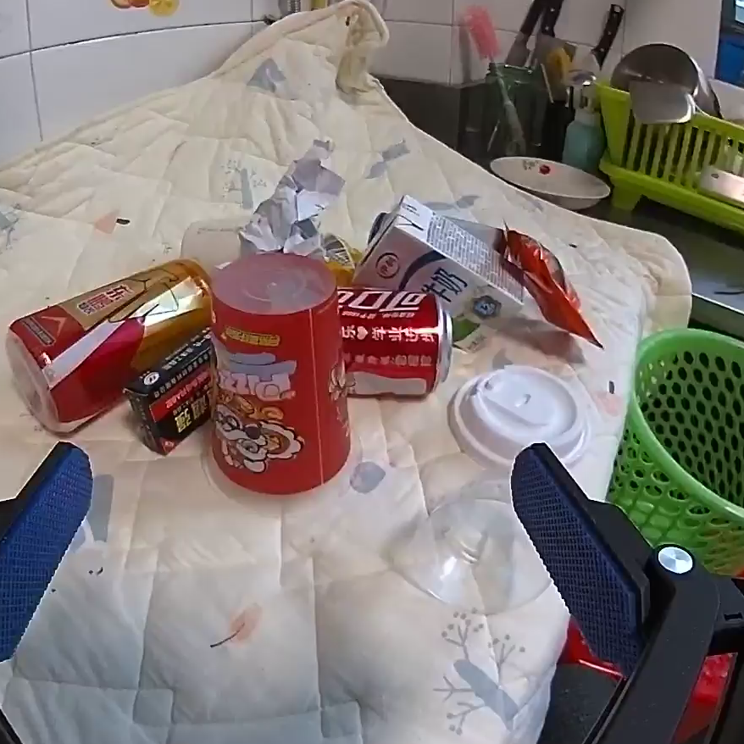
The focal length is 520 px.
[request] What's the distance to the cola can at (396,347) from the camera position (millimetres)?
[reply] 297 millimetres
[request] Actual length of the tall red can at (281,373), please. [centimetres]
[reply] 12.1 centimetres
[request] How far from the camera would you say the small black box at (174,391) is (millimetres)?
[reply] 286 millimetres
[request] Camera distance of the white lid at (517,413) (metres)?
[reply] 0.291 metres
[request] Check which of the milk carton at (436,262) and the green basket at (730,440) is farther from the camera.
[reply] The green basket
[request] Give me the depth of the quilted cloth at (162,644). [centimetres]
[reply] 18.9 centimetres
